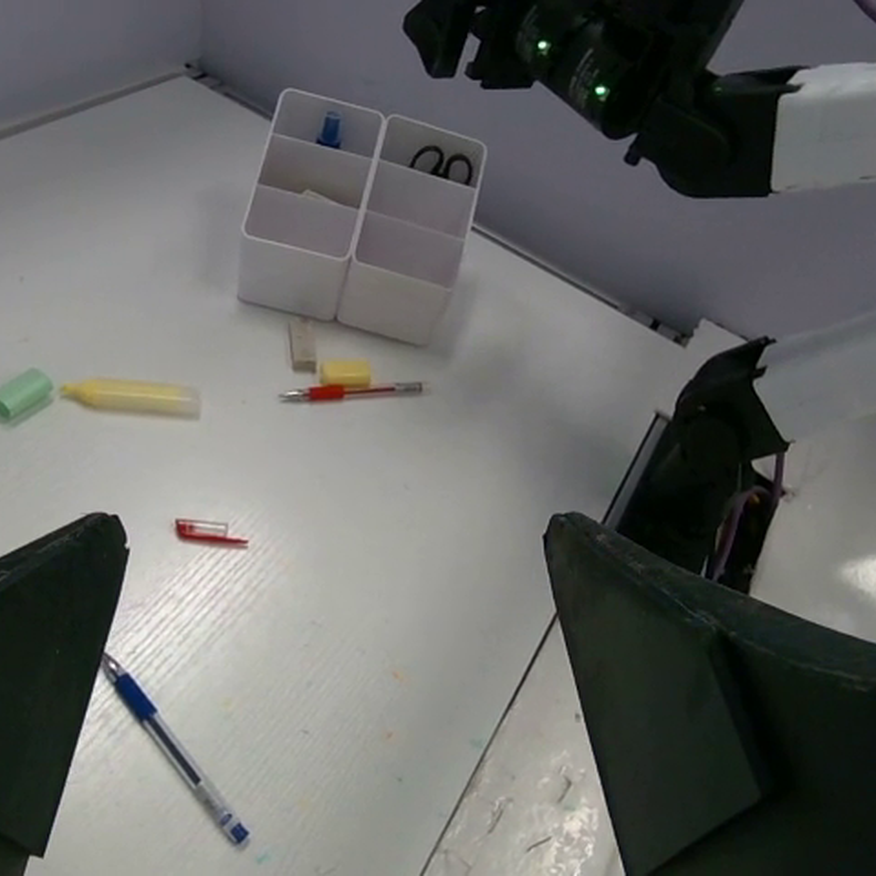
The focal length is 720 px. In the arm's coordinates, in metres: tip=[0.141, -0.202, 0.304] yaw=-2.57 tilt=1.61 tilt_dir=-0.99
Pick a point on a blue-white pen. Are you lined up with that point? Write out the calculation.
Blue-white pen: at (130, 694)
Spot straight below the gripper: (231, 852)
Error right in the image ≈ -0.066 m
Error up in the image ≈ 0.075 m
Image right, in the arm's axes = (cos(yaw), sin(yaw)) = (cos(-2.57), sin(-2.57)) = (-0.841, -0.541)
Image up, in the arm's axes = (-sin(yaw), cos(yaw)) = (0.541, -0.841)
Move = error right * image right + error up * image up = -0.066 * (-0.841, -0.541) + 0.075 * (0.541, -0.841) = (0.096, -0.027) m
Target = tip + move = (0.141, -0.202) + (0.096, -0.027) = (0.237, -0.229) m
Length of the move = sqrt(0.096^2 + (-0.027)^2) = 0.100 m
Lined up (within 0.02 m)? 0.100 >= 0.02, so no
